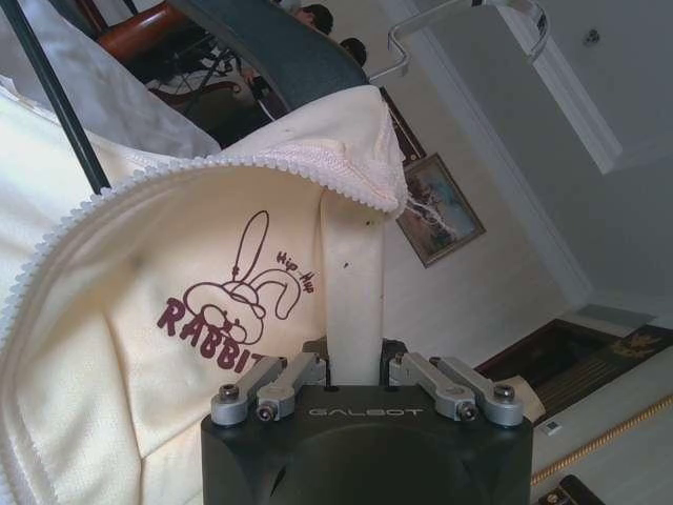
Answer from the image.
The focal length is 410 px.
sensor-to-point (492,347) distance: 3.55 m
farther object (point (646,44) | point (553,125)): point (553,125)
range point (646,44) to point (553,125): 0.78 m
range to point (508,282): 3.56 m
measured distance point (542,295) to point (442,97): 1.93 m
